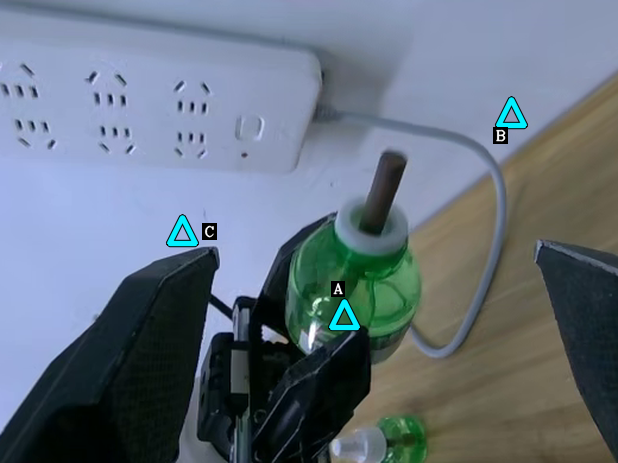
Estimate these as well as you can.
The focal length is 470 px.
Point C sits 43 centimetres from the camera.
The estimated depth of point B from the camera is 34 centimetres.
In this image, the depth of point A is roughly 17 centimetres.
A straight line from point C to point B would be 30 centimetres long.
